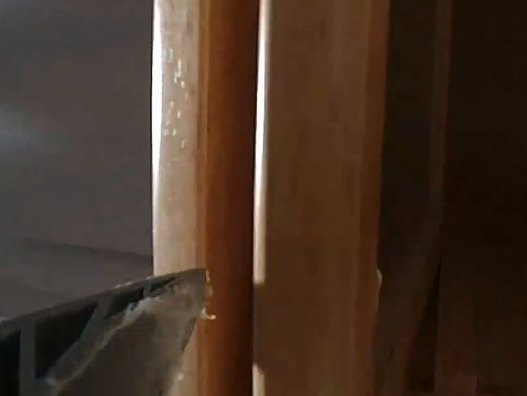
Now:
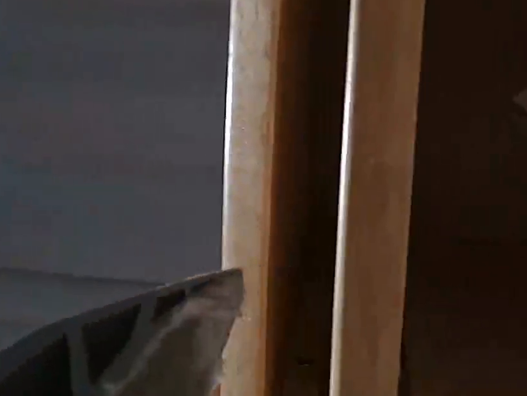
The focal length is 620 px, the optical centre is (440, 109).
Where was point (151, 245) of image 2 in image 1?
hidden
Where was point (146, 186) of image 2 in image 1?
hidden
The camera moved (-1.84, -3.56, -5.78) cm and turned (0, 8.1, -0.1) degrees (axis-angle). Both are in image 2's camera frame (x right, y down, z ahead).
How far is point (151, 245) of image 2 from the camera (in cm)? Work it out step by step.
Match in image 1: hidden, so can't triangulate
Depth ≈ 99.0 cm
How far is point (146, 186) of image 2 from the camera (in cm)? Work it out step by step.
Match in image 1: hidden, so can't triangulate
Depth ≈ 98.1 cm
